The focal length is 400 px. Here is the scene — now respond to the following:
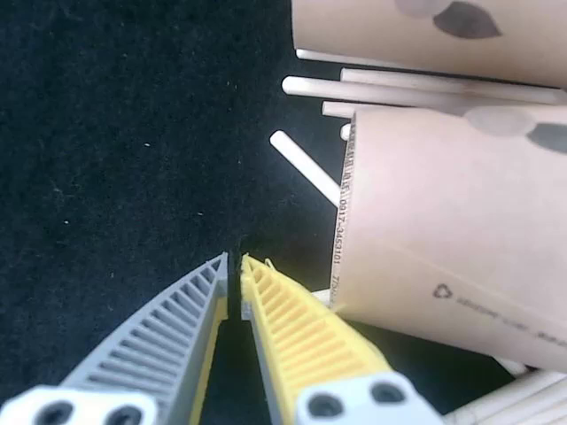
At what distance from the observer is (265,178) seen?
0.14 metres

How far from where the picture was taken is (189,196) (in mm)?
135

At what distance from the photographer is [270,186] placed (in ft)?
0.45

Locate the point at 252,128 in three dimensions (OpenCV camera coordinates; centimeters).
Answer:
(-0.7, -2.7, 13.7)

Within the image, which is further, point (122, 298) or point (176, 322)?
point (122, 298)

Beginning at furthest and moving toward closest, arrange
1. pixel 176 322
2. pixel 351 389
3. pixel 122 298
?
1. pixel 122 298
2. pixel 176 322
3. pixel 351 389

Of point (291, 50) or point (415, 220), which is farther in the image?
point (291, 50)

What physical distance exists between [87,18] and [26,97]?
0.03 m

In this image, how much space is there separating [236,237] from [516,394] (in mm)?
106

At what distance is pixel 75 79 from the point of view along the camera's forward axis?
135 millimetres

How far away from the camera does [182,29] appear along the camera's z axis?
0.453 ft

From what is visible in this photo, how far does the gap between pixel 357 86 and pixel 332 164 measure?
0.090 feet

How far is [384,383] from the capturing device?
7.7 cm

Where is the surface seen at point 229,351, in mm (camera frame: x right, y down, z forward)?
(-14, 48, 132)

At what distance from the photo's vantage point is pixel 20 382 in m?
0.13

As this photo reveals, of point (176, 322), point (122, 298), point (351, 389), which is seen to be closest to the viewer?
point (351, 389)

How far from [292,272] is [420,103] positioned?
0.07 meters

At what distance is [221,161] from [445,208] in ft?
0.24

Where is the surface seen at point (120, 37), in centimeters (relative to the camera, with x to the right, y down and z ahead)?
(-5.1, -5.7, 13.7)

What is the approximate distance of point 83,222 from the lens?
0.13 m

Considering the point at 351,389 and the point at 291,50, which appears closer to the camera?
the point at 351,389

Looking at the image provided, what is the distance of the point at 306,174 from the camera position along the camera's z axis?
137mm

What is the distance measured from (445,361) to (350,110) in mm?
91
